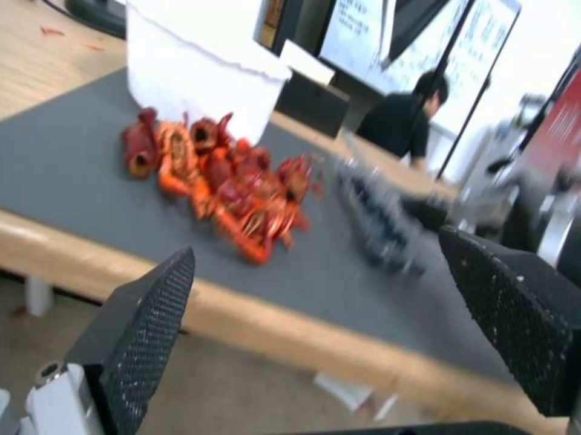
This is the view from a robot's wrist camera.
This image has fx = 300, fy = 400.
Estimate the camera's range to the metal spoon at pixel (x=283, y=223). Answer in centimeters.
can't see any metal spoon
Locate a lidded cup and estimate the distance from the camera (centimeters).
lidded cup not visible
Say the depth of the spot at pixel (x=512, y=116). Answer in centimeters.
268.7
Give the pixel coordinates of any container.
(x=381, y=223)
